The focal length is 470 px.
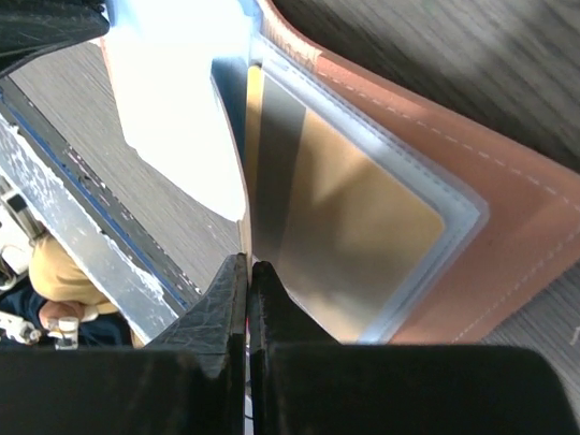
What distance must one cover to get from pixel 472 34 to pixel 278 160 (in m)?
0.060

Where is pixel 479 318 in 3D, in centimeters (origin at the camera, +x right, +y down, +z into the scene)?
(4.5, 2.4, 11.5)

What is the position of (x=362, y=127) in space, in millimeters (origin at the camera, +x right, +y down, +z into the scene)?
(15, -19, 99)

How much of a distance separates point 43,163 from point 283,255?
347 mm

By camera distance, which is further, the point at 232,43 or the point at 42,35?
the point at 42,35

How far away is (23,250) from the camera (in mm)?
984

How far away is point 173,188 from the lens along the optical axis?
225 millimetres

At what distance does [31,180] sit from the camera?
1.820 feet

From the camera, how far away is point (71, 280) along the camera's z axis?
0.862 metres

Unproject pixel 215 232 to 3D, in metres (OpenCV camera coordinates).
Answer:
(-0.036, 0.007, 0.224)

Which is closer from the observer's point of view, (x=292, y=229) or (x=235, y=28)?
(x=235, y=28)

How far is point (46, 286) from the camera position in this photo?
86.0cm

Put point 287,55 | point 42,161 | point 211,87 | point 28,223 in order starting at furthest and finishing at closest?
point 28,223
point 42,161
point 211,87
point 287,55

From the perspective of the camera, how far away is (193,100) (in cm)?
13.9

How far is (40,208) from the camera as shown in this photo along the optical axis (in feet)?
2.274

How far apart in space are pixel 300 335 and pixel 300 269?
65 mm

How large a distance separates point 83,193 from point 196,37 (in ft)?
0.969

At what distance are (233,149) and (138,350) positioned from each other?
10.9cm

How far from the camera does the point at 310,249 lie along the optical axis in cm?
14.1

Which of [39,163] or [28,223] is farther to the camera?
[28,223]

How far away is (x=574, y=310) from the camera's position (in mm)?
101

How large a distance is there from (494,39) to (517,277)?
0.049 m

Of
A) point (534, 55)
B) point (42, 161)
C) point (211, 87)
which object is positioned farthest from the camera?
point (42, 161)
